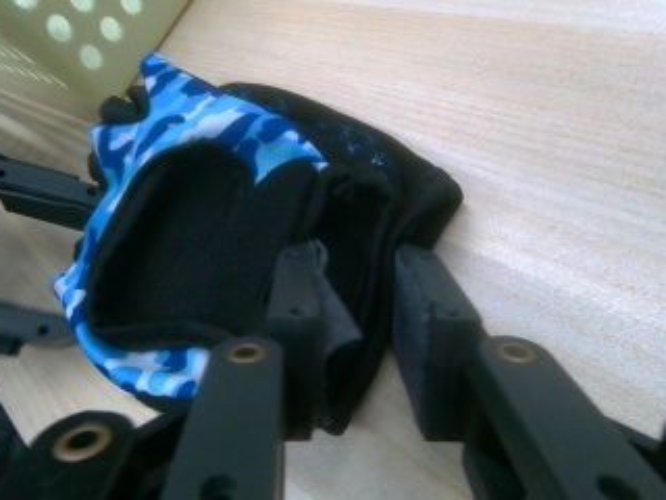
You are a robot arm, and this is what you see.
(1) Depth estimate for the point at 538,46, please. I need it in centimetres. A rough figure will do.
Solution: It's about 13 cm away.
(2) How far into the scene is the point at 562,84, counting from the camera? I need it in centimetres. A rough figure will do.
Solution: The depth is 12 cm.
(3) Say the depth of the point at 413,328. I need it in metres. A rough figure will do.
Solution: Depth: 0.08 m.
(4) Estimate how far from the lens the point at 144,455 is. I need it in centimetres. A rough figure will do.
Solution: 6 cm.
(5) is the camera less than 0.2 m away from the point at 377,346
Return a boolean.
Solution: True
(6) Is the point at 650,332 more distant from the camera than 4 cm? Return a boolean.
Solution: True
